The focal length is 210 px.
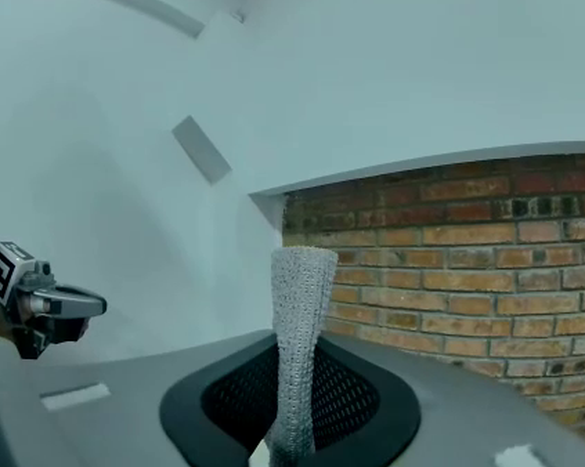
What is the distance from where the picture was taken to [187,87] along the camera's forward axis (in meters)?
0.63

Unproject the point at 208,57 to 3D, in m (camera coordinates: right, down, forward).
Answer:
(-0.335, -0.685, 0.632)

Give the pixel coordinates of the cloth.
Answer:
[300, 337]

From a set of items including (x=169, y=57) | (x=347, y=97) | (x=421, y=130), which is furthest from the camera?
(x=169, y=57)

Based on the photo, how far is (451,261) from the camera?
43.7 centimetres

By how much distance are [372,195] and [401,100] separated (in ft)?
0.88

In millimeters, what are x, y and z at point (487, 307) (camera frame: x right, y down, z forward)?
(472, 183, 375)

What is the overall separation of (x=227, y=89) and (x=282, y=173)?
0.46m

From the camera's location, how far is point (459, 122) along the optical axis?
30.6 cm

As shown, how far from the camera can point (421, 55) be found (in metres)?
0.33

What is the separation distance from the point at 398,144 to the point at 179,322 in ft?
2.59

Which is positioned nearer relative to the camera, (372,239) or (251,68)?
(372,239)

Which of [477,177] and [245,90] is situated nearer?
[477,177]

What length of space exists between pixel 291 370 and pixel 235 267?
0.58m

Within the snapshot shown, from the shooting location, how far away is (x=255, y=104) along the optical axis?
661 mm

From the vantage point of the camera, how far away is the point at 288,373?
0.09 metres

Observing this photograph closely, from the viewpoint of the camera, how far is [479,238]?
397mm

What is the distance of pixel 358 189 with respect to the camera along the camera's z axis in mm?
597
